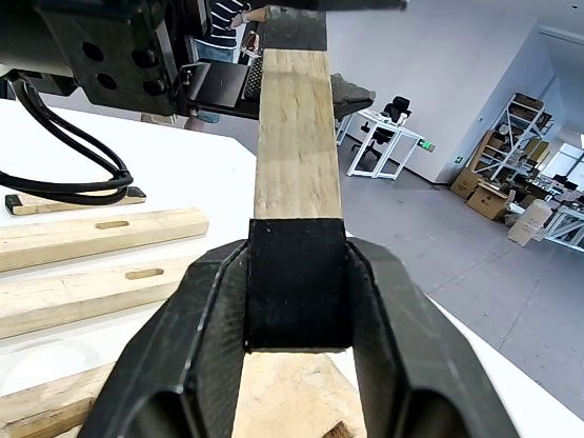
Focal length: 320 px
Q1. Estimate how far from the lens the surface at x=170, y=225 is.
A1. 35.8 centimetres

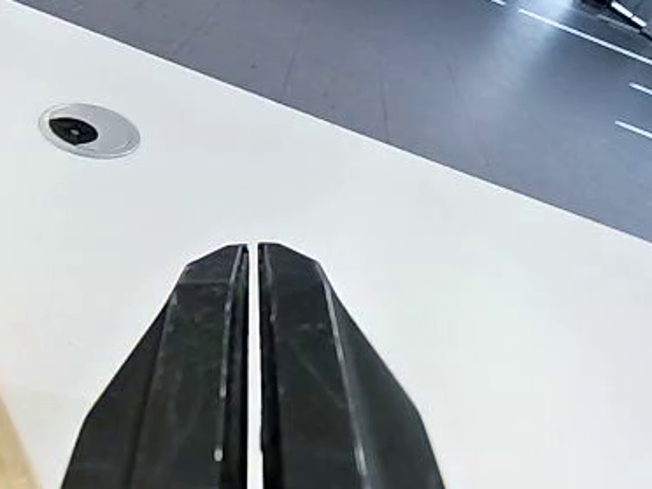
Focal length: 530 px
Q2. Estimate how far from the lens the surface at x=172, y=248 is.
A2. 26.3 centimetres

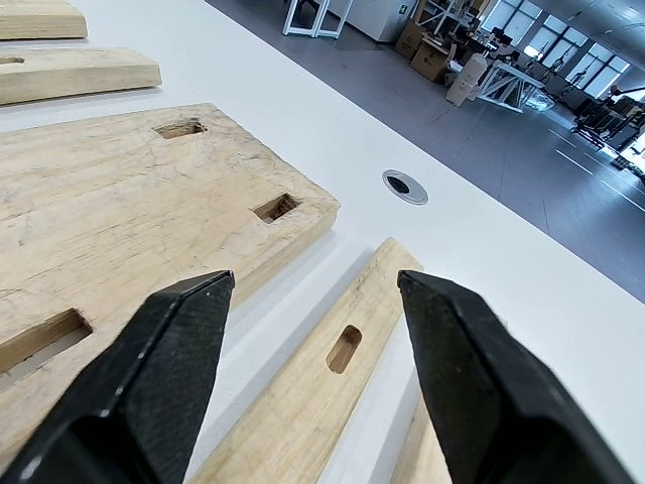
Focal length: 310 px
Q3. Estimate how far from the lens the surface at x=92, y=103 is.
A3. 23.5 centimetres

